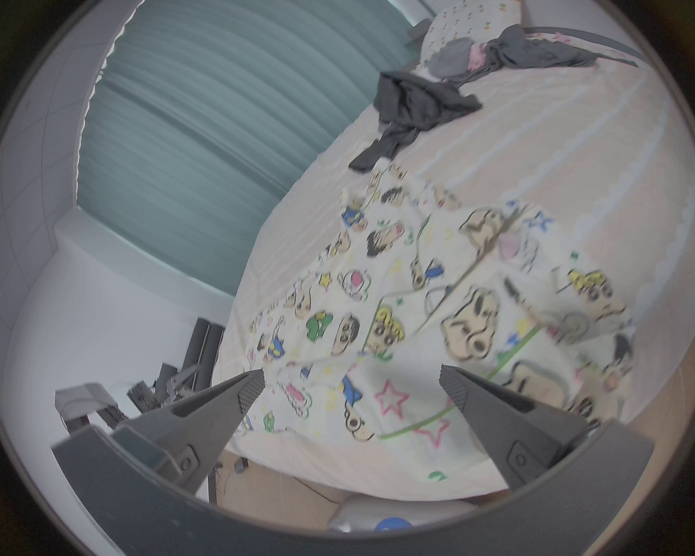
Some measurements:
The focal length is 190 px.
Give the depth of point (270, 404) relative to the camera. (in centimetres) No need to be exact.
23 centimetres

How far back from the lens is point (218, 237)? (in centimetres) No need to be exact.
173 centimetres

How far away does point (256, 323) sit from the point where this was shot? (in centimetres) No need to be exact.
45 centimetres

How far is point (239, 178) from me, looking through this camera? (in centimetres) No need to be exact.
135 centimetres

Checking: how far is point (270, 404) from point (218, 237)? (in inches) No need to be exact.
81 inches

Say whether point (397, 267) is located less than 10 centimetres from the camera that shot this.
no

